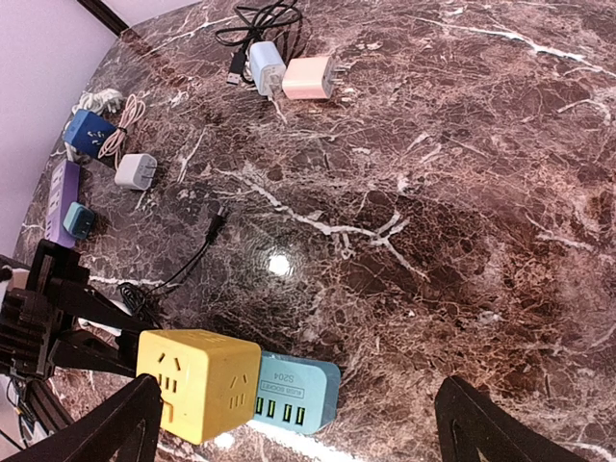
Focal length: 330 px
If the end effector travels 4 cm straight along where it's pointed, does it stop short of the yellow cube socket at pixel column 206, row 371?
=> Yes.
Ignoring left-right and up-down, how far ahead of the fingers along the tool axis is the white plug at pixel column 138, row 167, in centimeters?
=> 28.4 cm.
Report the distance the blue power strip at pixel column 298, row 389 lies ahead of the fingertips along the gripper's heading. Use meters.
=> 0.075 m.
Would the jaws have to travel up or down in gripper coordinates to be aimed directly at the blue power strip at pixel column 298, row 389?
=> Down.
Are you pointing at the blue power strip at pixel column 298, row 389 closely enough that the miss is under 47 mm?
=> No.
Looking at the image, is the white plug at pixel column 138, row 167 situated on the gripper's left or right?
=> Left.
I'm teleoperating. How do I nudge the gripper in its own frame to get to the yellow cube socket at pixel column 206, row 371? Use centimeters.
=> Left by 5.0 cm, down by 5.1 cm, forward by 5.2 cm.
